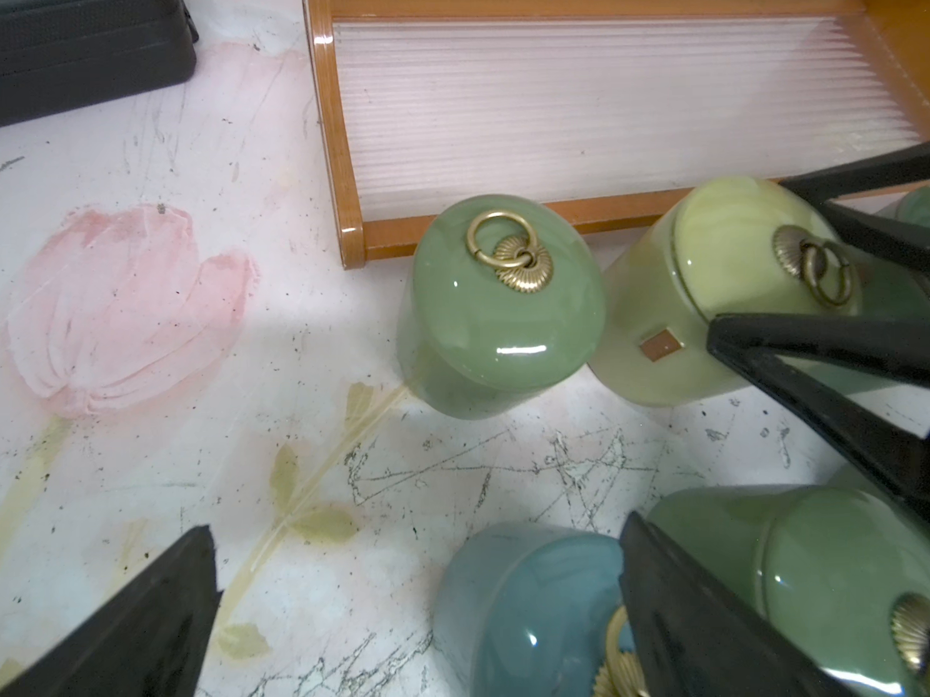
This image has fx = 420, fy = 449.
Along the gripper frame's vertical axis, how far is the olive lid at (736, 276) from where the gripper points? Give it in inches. Shift 1.2 in up.
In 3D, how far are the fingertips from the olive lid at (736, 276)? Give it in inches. Looks like 5.6 in.
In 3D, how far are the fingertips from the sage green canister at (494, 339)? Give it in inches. Looks like 2.6 in.
